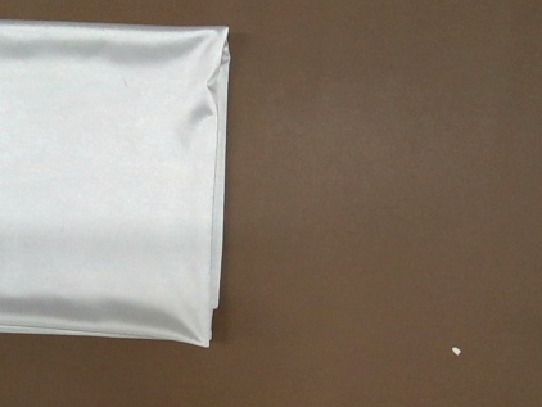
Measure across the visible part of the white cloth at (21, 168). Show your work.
Real span ≈ 34.4 cm
Opposite edges: (16, 330), (27, 22)
Span in the image = √((27 - 16)² + (330 - 22)²) = 308 px
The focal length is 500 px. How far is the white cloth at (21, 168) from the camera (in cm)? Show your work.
Depth = focal length × real span / span in the image = 500 × 34.4 / 308 = 55.8 cm
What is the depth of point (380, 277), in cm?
56.2
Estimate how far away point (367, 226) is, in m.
0.556
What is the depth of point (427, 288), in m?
0.561
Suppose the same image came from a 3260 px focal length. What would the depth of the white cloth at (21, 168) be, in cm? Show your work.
Depth = focal length × real span / span in the image = 3260 × 34.4 / 308 = 364.1 cm
